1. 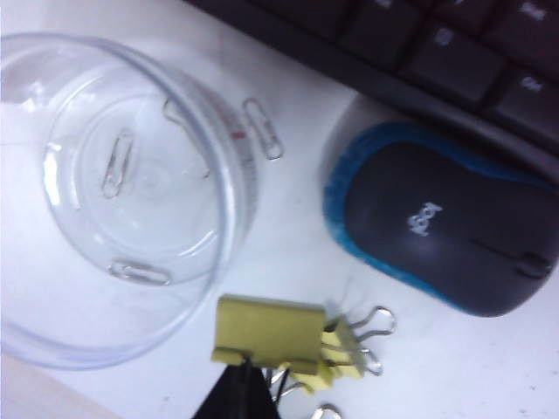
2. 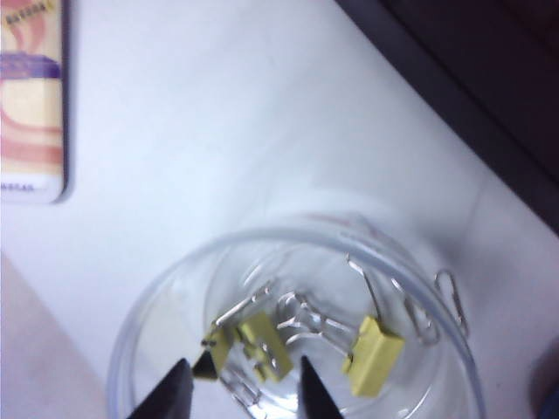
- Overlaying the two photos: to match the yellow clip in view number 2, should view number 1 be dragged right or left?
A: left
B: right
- B
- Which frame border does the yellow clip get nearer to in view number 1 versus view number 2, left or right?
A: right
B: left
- B
